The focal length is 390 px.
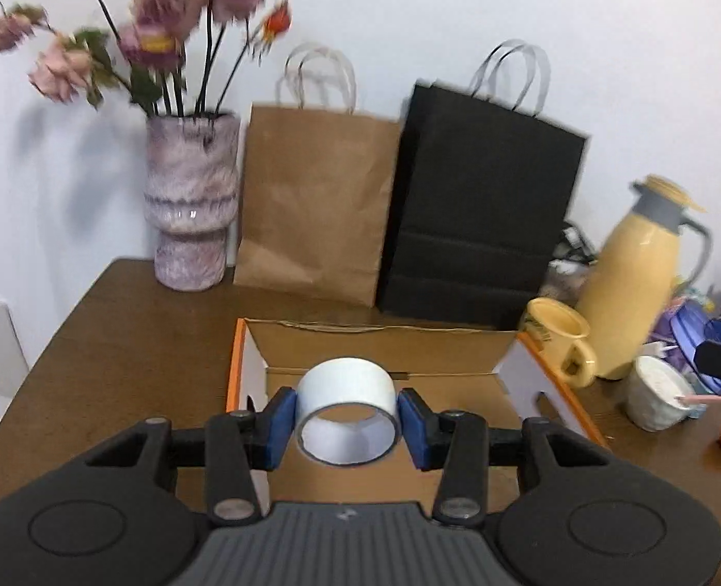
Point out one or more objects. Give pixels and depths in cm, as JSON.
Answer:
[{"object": "yellow mug", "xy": [558, 335], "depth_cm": 46.3}, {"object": "black paper bag", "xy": [480, 216], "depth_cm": 50.4}, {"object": "yellow thermos", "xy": [635, 278], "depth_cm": 45.0}, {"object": "white bowl", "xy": [658, 392], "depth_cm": 38.9}, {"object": "brown paper bag", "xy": [310, 201], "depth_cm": 51.3}, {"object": "white tape roll", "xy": [346, 386], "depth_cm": 13.8}]

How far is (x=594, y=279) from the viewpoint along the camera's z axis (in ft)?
1.69

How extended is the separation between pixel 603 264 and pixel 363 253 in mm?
364

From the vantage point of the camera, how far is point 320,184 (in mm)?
504

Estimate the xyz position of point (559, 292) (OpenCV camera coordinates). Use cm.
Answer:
(32.9, -0.2, 58.0)

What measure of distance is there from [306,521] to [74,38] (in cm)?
51.3

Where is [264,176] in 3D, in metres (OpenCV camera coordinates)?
(-0.132, -0.162, 0.508)

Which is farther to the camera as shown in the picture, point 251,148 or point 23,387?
point 251,148

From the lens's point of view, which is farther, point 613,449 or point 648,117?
point 648,117

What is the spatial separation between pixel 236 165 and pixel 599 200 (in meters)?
0.65

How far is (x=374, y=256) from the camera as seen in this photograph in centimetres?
54.5

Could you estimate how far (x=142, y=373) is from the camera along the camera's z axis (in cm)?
36.1

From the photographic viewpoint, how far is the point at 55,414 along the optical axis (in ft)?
0.92

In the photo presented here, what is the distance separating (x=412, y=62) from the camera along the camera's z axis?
19.03 inches

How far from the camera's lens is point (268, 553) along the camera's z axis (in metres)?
0.05

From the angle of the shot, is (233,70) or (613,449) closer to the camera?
(613,449)

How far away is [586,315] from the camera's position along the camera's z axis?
521 mm

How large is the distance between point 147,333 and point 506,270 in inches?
19.71
